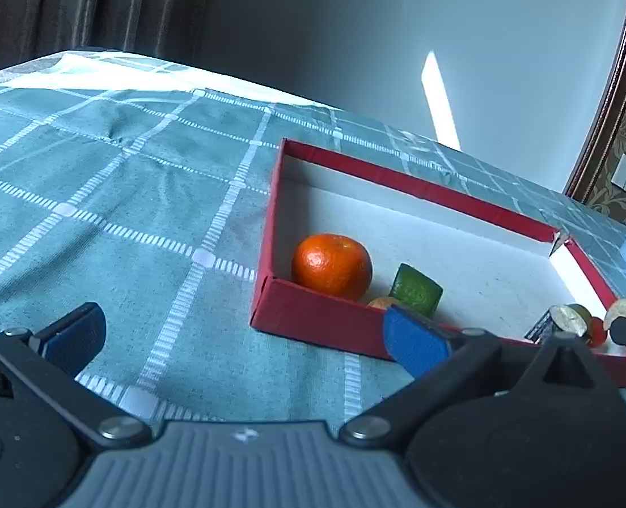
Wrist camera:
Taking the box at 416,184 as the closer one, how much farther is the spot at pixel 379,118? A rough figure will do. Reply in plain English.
Just about 81 cm.
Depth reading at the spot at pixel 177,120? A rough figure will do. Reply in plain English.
It's roughly 39 cm from the lens.
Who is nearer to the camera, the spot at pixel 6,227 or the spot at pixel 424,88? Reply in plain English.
The spot at pixel 6,227 is the nearer one.
